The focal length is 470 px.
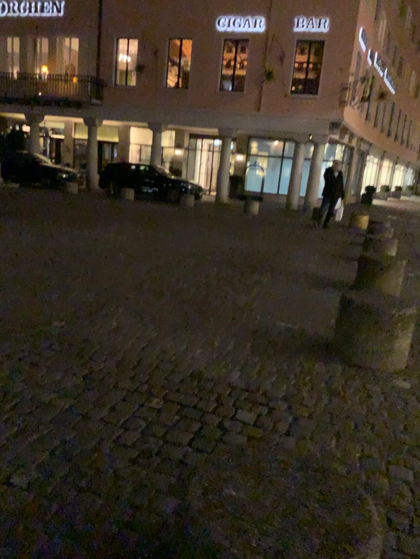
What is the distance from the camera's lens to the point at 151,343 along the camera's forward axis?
3.01m

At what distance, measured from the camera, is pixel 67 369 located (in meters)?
2.55

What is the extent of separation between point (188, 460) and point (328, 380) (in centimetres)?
164

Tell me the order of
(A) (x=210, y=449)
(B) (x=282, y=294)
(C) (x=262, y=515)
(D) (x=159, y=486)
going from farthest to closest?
(B) (x=282, y=294) → (D) (x=159, y=486) → (A) (x=210, y=449) → (C) (x=262, y=515)

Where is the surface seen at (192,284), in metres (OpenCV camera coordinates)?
(-0.16, 0.10, 4.62)

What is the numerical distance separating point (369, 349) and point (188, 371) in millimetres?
1216

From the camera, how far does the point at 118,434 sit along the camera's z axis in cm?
200

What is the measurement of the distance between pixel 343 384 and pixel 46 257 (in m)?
3.29

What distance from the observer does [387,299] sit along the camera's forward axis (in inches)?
119

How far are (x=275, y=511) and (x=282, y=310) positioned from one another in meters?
2.99

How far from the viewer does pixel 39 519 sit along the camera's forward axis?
151cm

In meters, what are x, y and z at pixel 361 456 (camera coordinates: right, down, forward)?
(0.64, 0.78, 1.98)

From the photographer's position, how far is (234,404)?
237cm

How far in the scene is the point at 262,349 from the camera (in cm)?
312

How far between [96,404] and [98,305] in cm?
146

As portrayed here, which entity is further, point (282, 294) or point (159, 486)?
point (282, 294)

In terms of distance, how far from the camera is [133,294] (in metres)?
4.03

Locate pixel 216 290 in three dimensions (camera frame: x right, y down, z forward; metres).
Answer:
(0.07, 0.16, 4.46)

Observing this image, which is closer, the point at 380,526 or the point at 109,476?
the point at 380,526

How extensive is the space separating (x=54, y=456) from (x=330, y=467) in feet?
3.52

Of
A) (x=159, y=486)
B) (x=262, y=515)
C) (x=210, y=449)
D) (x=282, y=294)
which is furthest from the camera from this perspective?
(x=282, y=294)

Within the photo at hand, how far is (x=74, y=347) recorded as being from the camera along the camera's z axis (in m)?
2.82
